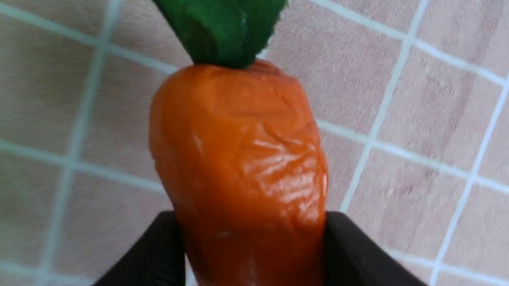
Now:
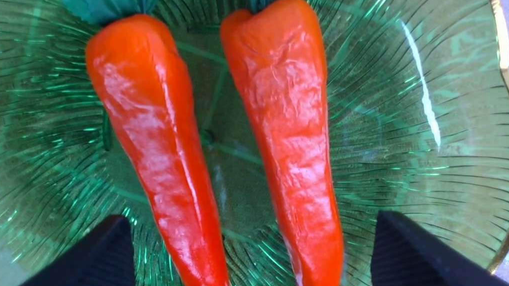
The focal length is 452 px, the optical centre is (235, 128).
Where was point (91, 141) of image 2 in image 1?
out of view
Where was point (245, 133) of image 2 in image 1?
out of view
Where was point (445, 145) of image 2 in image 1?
out of view
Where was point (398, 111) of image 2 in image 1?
out of view
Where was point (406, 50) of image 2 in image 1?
out of view
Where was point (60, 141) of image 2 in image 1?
out of view
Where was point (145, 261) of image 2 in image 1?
out of view
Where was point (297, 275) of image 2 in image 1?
out of view
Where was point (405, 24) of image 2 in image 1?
out of view
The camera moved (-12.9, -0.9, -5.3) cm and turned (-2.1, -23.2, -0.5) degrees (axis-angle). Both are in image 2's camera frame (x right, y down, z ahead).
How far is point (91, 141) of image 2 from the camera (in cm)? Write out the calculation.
In image 1: out of view, so can't triangulate
Depth by eye ~ 23.0 cm
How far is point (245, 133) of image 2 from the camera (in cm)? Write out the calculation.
In image 1: out of view, so can't triangulate
Depth by eye ~ 21.9 cm
